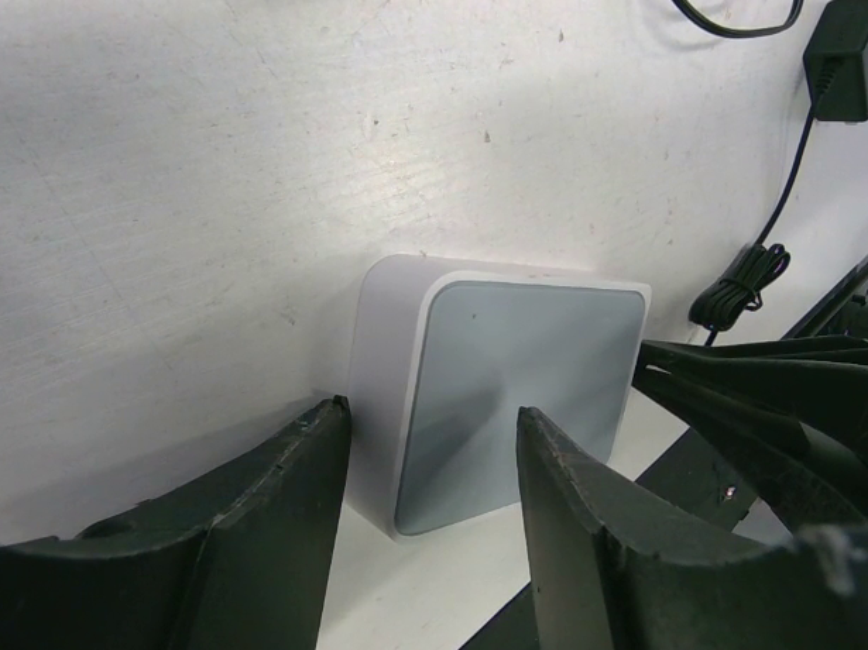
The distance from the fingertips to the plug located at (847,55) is 27.3 centimetres.
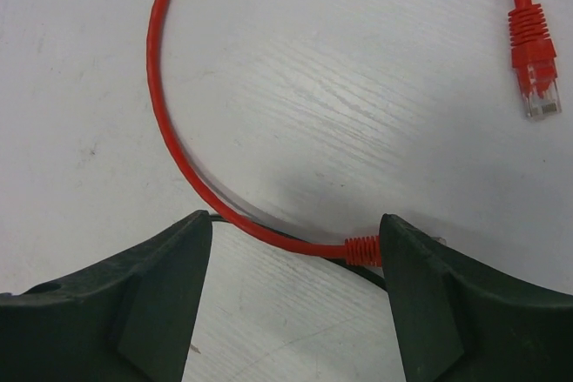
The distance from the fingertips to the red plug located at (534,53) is 11.0 centimetres.
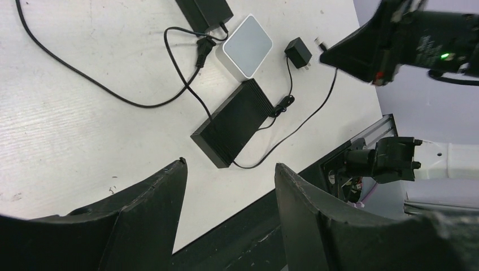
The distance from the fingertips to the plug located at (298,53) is 39.4 centimetres.
